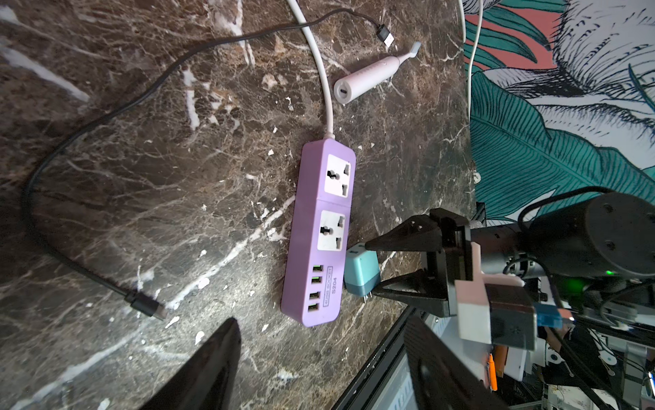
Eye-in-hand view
Question: The teal charger adapter, left of the hand or right of it?
Answer: right

Question: Figure out whether the black USB plug @ (142, 302) lies left or right of the hand.
Answer: left

Question: How far ahead of your fingertips is the purple power strip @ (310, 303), counting only the way the gripper faces in millimetres? Just the number.
Answer: 76

Question: Ignoring left-right and up-down, how far ahead of the fingers along the gripper's pointing direction is the black USB plug @ (142, 302) in millimetres? Just the number.
Answer: 37

Question: How far left or right should I steer the arm to line up with the purple power strip in millimetres?
Answer: left 10

